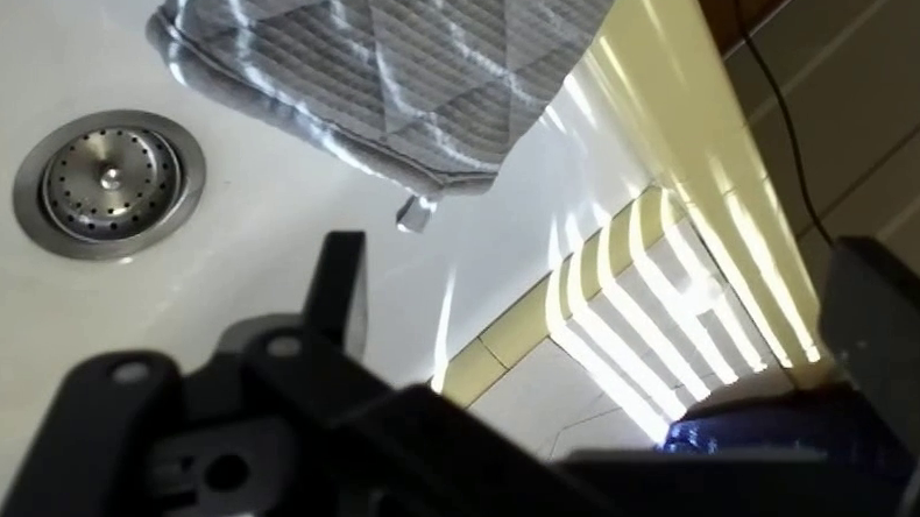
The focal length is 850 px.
width of the metal drain in scene = 10.8 centimetres.
depth at the metal drain = 51.9 centimetres.
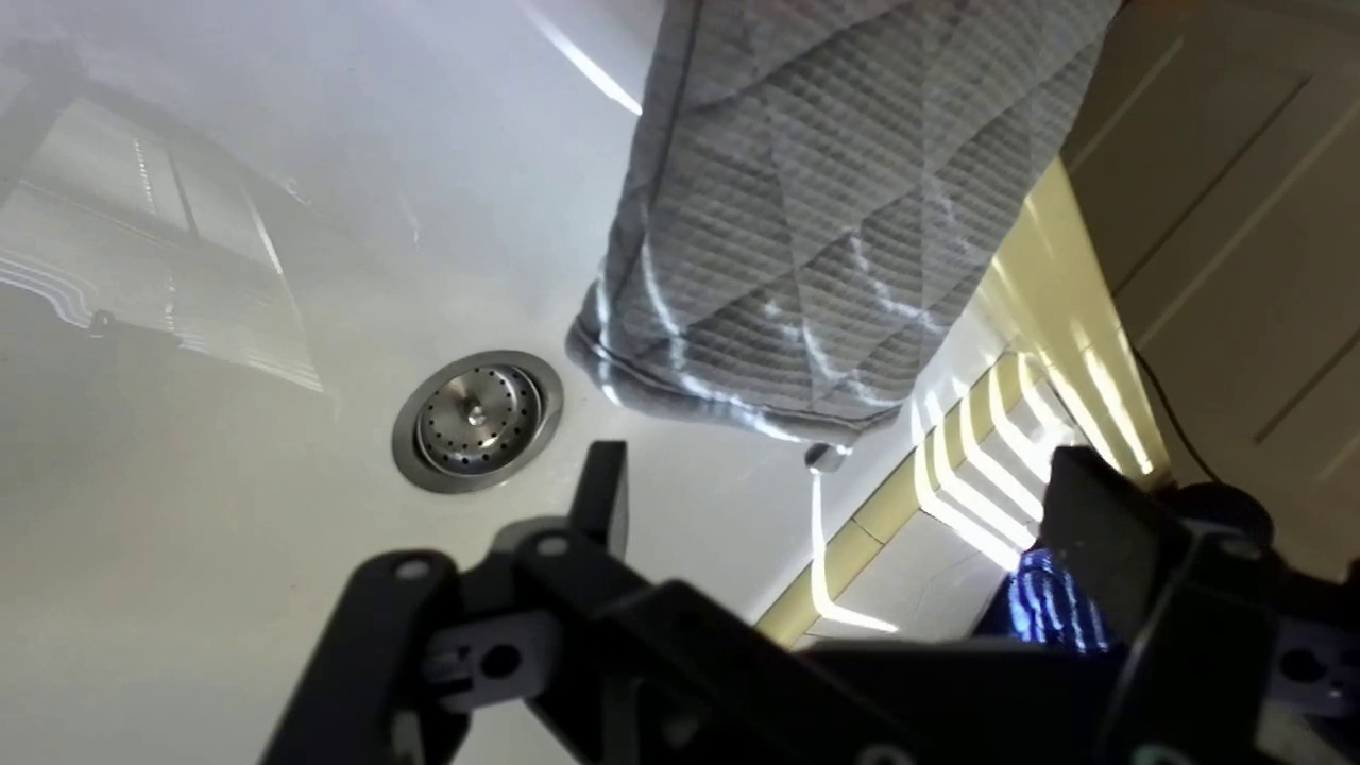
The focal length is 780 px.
depth at the grey cloth = 18.7 centimetres.
